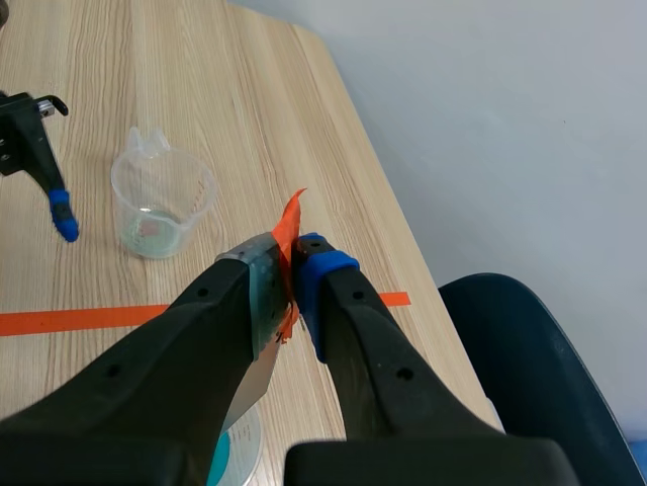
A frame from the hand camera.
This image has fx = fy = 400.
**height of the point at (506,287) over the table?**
About 5.9 cm

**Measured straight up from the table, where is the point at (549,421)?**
About 3.3 cm

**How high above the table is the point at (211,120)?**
About 0.0 cm

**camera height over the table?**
About 38.7 cm

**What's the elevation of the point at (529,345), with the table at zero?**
About 4.8 cm

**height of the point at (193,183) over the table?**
About 6.2 cm

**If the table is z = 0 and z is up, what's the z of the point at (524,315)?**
About 6.0 cm

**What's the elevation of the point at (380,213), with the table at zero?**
About 0.0 cm

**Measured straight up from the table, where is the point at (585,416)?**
About 6.2 cm

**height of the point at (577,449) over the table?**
About 4.4 cm

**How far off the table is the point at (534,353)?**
About 4.9 cm

